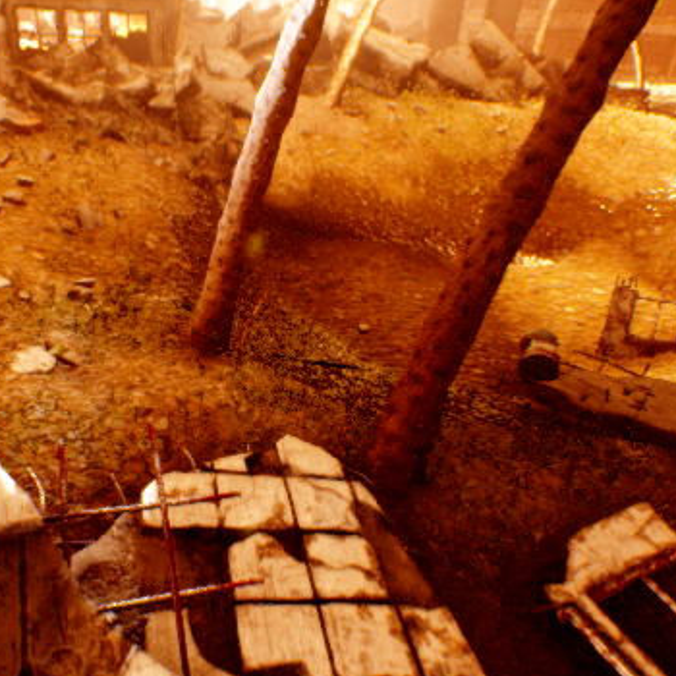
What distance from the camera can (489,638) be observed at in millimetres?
4831

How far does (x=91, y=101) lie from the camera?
14.0m

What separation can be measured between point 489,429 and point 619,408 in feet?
5.38

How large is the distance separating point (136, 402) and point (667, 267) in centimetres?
1490

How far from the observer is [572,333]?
13113mm

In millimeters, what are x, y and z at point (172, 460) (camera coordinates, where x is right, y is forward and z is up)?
(-1427, 5107, -1058)

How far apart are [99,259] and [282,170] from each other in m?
7.84

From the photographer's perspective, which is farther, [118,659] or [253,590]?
[253,590]

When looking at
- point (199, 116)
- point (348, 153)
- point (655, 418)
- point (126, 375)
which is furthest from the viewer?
point (348, 153)

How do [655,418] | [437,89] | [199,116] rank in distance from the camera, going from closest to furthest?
[655,418] → [199,116] → [437,89]

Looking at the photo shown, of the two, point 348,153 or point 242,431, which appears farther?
point 348,153

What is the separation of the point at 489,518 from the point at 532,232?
1318cm

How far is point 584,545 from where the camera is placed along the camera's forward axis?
5.46 m

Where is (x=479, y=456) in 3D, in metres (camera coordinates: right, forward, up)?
(1.44, 6.69, -1.26)

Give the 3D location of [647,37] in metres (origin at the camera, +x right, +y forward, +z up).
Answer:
(20.93, 47.17, 20.59)

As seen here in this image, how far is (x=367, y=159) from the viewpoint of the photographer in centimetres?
1742

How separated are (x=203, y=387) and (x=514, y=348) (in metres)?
7.39

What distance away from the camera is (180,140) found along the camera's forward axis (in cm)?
1463

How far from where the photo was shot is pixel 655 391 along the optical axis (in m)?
9.20

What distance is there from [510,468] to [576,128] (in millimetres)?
3037

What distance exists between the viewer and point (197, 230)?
37.7 ft

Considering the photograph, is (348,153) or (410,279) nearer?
(410,279)

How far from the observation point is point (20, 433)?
493 centimetres
